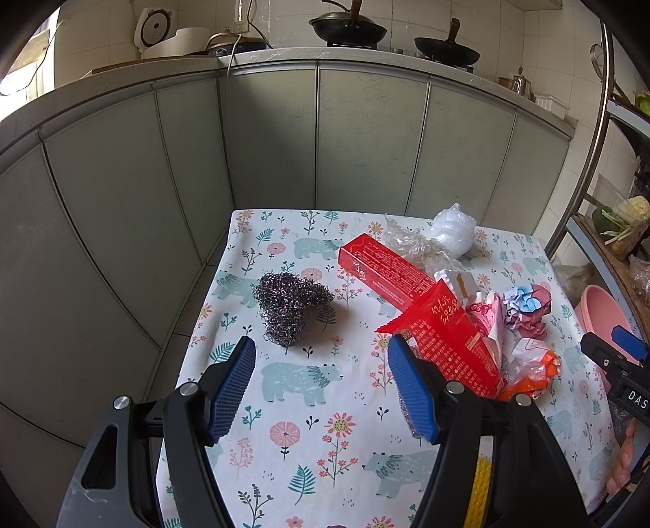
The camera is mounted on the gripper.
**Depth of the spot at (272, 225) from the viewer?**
Maybe 32.6cm.

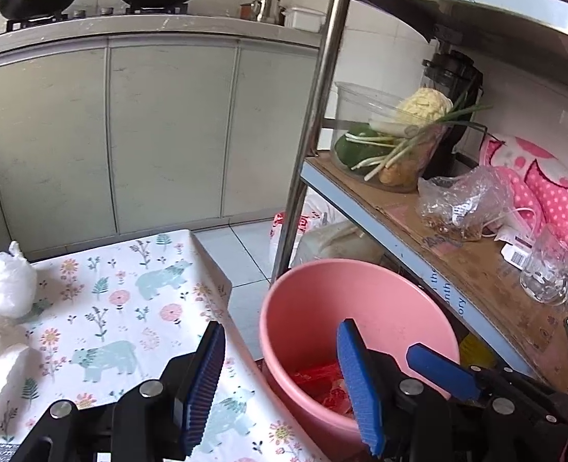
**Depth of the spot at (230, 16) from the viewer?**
Maybe 122.5cm.

